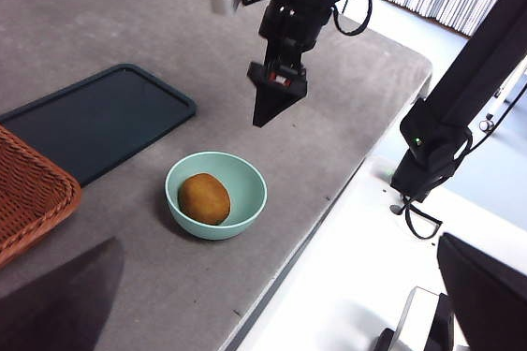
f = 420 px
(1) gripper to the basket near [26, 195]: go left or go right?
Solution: For the basket near [26, 195], it's left.
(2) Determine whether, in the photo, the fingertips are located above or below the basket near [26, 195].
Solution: In the photo, the fingertips are below the basket near [26, 195].
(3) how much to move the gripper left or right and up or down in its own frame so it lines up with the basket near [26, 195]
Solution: The gripper should go 0.281 m to the left and 0.145 m down.
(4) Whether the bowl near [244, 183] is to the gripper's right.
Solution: nope
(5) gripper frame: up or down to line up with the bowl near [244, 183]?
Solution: In the gripper frame, pointing straight at the bowl near [244, 183] requires the gripper to move down.
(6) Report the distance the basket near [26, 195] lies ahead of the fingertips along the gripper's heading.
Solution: Something like 0.313 m.
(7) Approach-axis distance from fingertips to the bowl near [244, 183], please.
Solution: It's 0.391 m.
